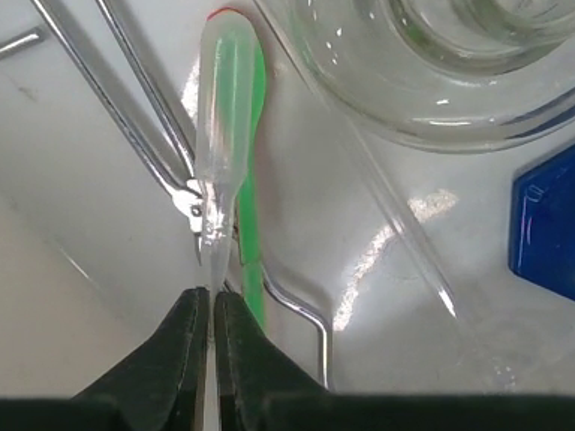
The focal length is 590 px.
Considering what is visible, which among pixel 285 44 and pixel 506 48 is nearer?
pixel 506 48

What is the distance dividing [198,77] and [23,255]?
9.5 cm

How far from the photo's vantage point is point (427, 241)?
0.198m

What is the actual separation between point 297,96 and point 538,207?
79 mm

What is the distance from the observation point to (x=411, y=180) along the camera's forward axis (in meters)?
0.191

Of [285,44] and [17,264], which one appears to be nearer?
[285,44]

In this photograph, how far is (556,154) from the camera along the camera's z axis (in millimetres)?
183

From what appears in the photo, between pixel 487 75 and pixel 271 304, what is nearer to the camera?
pixel 487 75

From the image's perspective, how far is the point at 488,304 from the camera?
0.674ft

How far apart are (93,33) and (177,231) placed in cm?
7.0

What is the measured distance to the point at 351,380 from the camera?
221 mm

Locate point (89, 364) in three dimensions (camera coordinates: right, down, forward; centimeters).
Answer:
(-7.9, 5.9, 22.6)

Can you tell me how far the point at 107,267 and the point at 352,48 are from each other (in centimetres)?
12.4

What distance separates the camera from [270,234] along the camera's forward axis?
0.201 metres

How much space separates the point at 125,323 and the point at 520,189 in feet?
0.471

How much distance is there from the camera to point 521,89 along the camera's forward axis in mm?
125

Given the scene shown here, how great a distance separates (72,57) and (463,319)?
0.156 metres

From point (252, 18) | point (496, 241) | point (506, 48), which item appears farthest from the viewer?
point (496, 241)

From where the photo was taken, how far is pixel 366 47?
129 mm

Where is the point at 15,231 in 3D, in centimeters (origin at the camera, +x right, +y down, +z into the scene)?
(-10.0, 0.6, 20.6)

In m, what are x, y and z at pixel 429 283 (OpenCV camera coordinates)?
(0.047, 0.023, 0.204)

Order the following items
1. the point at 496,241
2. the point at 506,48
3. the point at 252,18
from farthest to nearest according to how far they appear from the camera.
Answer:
the point at 496,241 > the point at 252,18 > the point at 506,48

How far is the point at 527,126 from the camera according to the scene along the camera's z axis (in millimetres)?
134
